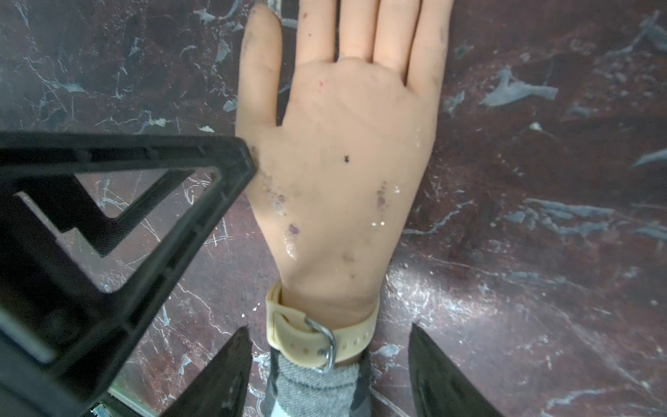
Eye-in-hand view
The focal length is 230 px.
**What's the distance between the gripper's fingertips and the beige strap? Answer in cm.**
Around 1.2 cm, I'd say.

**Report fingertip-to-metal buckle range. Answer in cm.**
That's about 1.0 cm.

